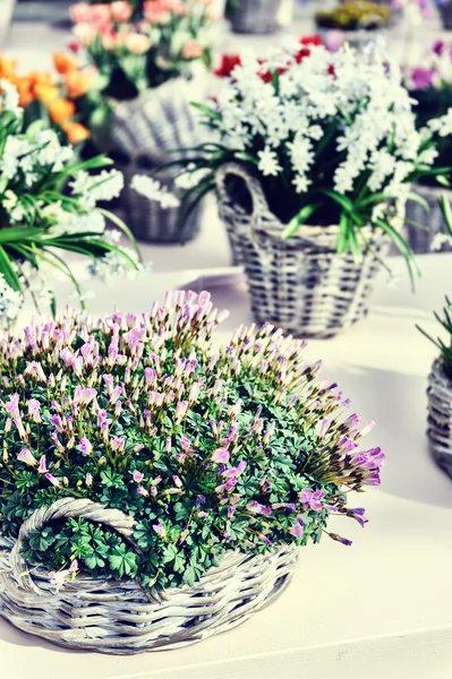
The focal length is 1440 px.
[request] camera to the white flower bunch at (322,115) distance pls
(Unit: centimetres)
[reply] It's roughly 167 centimetres from the lens.
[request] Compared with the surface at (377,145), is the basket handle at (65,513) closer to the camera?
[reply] Yes.
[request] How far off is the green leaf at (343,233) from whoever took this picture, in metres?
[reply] It's roughly 1.65 metres from the lens.
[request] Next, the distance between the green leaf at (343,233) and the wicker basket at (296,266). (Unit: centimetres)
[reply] It comes to 7 centimetres.
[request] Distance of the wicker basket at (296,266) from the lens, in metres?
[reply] Around 1.69 metres.
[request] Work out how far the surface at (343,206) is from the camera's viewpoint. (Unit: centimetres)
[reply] 168 centimetres from the camera.
